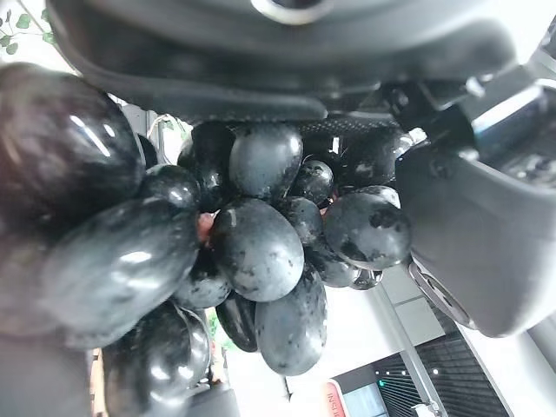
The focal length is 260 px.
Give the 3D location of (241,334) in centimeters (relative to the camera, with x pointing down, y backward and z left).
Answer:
(3.8, -8.6, 1.6)

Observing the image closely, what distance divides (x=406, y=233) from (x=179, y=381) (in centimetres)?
7.7

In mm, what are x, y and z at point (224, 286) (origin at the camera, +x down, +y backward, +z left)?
(20, -78, 20)

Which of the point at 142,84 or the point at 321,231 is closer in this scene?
the point at 142,84

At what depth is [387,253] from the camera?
78mm

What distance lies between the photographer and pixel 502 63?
47 mm

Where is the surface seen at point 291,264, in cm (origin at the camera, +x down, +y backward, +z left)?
(1.3, -7.1, 0.0)

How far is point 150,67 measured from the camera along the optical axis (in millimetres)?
48

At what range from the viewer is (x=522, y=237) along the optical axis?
0.052 meters

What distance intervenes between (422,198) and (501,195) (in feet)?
0.062

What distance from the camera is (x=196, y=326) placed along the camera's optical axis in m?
0.076

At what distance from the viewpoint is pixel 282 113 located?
0.202 ft

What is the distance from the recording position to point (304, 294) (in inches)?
3.11

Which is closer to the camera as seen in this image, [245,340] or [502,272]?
[502,272]

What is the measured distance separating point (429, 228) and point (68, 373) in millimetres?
97

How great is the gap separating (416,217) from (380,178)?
2.7cm

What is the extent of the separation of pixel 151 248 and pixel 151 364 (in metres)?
0.033

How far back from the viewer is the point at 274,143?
7.3 cm

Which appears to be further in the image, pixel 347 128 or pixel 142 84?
pixel 347 128

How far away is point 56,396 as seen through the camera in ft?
0.200

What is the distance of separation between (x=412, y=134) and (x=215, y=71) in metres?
0.061
